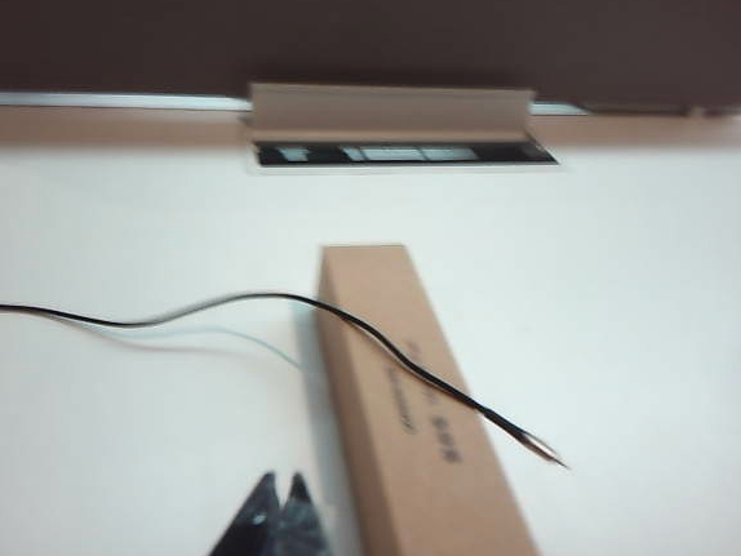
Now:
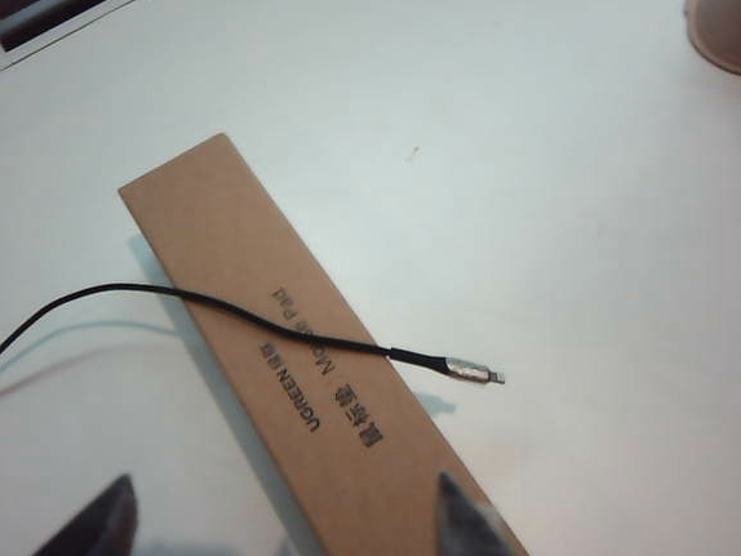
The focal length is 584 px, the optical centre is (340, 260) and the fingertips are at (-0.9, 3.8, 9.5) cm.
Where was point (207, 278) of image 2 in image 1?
[363, 314]
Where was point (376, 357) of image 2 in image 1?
[471, 410]
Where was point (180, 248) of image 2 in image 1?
[351, 291]
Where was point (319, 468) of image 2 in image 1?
[404, 459]
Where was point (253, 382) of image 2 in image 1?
[375, 387]
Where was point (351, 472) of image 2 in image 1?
[429, 472]
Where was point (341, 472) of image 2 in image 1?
[420, 468]
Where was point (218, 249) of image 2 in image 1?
[378, 302]
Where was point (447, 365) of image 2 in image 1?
[527, 435]
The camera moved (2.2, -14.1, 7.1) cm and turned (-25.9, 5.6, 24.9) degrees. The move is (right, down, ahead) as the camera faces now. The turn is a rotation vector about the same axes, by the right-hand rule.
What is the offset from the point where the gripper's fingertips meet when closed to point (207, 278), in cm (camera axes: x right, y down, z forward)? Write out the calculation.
Match in image 1: (363, 314)
Lens distortion: small
Corrected for the turn = (363, 314) rotated by (25.9, -5.6, -24.9) degrees = (268, 46)
Shift in y = 46 - 278 = -232 px
Pixels from centre = 46 - 260 = -214 px
Depth = (focal length * move down - pixels from centre * move ahead) / shift = (584 * (-14.1) - (-214) * 7.1) / (-232) = (-8234.4 - (-1519.4)) / (-232) = -6715 / (-232) = 28.9 cm
Right of the camera = (x - centre x) * depth / focal length = (207 - 340) * 28.9 / 584 = -6.6 cm
Down from the camera = (y - centre y) * depth / focal length = (278 - 260) * 28.9 / 584 = 0.9 cm
From the fingertips = (right, down, depth) - fingertips = (-6.6, 0.9, 28.9) - (-0.9, 3.8, 9.5) = (-5.7, -2.9, 19.4) cm
Between the fingers? no
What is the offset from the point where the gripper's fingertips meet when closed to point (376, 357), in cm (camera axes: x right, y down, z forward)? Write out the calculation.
Match in image 1: (471, 410)
Lens distortion: small
Corrected for the turn = (471, 410) rotated by (25.9, -5.6, -24.9) degrees = (407, 92)
Shift in y = 92 - 357 = -265 px
Pixels from centre = 92 - 260 = -168 px
Depth = (focal length * move down - pixels from centre * move ahead) / shift = (584 * (-14.1) - (-168) * 7.1) / (-265) = (-8234.4 - (-1192.8)) / (-265) = -7041.6 / (-265) = 26.6 cm
Right of the camera = (x - centre x) * depth / focal length = (376 - 340) * 26.6 / 584 = 1.6 cm
Down from the camera = (y - centre y) * depth / focal length = (357 - 260) * 26.6 / 584 = 4.4 cm
From the fingertips = (right, down, depth) - fingertips = (1.6, 4.4, 26.6) - (-0.9, 3.8, 9.5) = (2.5, 0.6, 17.1) cm
Between the fingers? no
